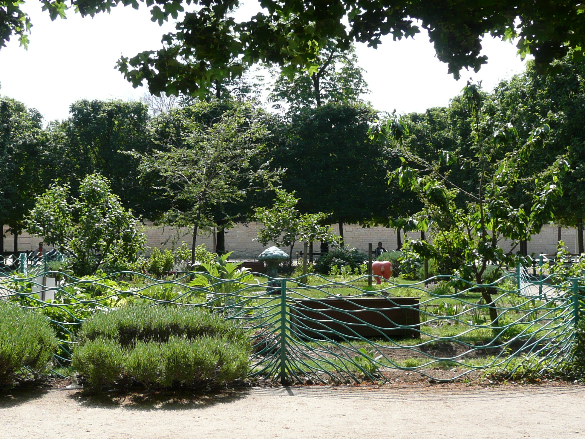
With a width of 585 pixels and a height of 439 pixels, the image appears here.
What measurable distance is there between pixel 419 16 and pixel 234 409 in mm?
3570

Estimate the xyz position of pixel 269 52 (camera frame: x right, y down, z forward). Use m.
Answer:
(-0.19, -1.33, 4.85)

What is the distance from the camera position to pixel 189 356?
5.69 meters

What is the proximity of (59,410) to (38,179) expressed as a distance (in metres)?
28.4

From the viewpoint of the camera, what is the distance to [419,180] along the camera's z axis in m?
9.77

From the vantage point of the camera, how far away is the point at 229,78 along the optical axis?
200 inches

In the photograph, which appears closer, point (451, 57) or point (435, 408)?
point (451, 57)

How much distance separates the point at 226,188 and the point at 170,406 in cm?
1495

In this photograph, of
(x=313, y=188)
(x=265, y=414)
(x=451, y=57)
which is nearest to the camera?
(x=451, y=57)

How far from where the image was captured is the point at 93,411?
526cm

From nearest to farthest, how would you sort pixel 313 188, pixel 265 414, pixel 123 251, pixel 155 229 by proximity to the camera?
1. pixel 265 414
2. pixel 123 251
3. pixel 313 188
4. pixel 155 229

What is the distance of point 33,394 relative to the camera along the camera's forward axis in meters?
5.84

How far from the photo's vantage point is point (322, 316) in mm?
8599

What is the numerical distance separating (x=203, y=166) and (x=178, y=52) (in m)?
15.5

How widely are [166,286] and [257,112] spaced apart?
20.8m

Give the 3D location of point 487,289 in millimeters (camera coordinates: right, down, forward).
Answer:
(2945, 1057, 9488)

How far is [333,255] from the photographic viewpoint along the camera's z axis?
1985 cm

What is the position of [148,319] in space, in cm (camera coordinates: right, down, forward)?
(-153, 106, 642)

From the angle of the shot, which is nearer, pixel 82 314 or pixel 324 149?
pixel 82 314

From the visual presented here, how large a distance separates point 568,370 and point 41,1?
6.46 meters

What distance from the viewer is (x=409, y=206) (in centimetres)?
3157

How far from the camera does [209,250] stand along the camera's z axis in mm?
40067

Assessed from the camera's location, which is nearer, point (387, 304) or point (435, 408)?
point (435, 408)
